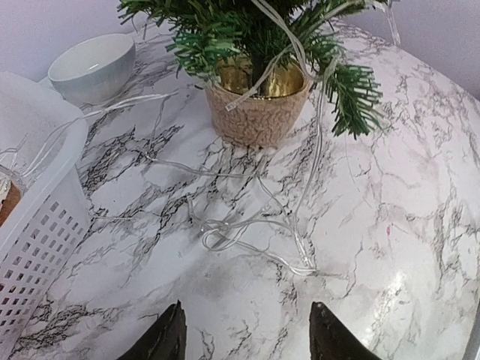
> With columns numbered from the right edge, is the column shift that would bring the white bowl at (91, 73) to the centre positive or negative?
negative
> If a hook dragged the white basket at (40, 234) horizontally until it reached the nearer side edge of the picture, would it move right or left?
left
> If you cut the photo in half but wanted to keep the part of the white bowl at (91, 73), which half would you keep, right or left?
left
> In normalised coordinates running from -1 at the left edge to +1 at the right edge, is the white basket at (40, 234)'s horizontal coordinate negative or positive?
negative
